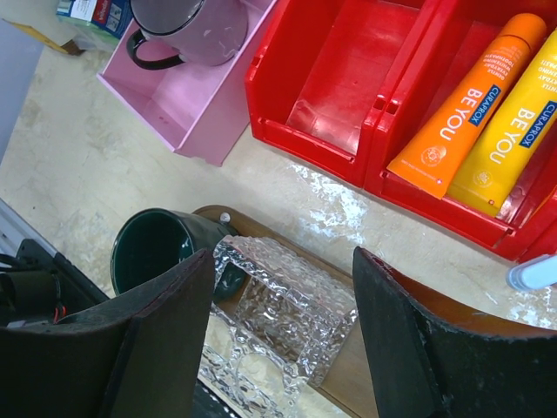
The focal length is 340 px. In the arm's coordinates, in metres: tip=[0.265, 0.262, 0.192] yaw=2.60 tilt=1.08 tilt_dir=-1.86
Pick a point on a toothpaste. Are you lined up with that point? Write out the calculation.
Toothpaste: at (468, 94)
Going straight down, the gripper lands at: (367, 261)
Offset right in the picture ≈ 0.087 m
Offset up in the picture ≈ 0.119 m
Picture right, in the arm's axes = (cos(yaw), sin(yaw)) = (cos(2.60), sin(2.60)) = (-0.857, 0.516)
Picture up, in the arm's axes = (-sin(yaw), cos(yaw)) = (-0.516, -0.857)
Move = offset right × picture right + offset up × picture up = 0.087 × (-0.857, 0.516) + 0.119 × (-0.516, -0.857) = (-0.136, -0.057) m
Goal = tip + move = (0.265, 0.262) + (-0.136, -0.057) = (0.129, 0.205) m
Length of the move = √((-0.136)² + (-0.057)²) = 0.147 m
Lined up (within 0.02 m)? 0.147 ≥ 0.02, so no
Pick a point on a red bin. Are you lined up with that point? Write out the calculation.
Red bin: at (339, 87)
Going straight down, the gripper lands at: (367, 261)
Offset right in the picture ≈ -0.018 m
Offset up in the picture ≈ 0.165 m
Picture right, in the arm's axes = (cos(yaw), sin(yaw)) = (cos(2.60), sin(2.60)) = (-0.857, 0.516)
Picture up, in the arm's axes = (-sin(yaw), cos(yaw)) = (-0.516, -0.857)
Move = offset right × picture right + offset up × picture up = -0.018 × (-0.857, 0.516) + 0.165 × (-0.516, -0.857) = (-0.070, -0.151) m
Goal = tip + move = (0.265, 0.262) + (-0.070, -0.151) = (0.195, 0.111) m
Length of the move = √((-0.070)² + (-0.151)²) = 0.166 m
Lined up (within 0.02 m)? 0.166 ≥ 0.02, so no
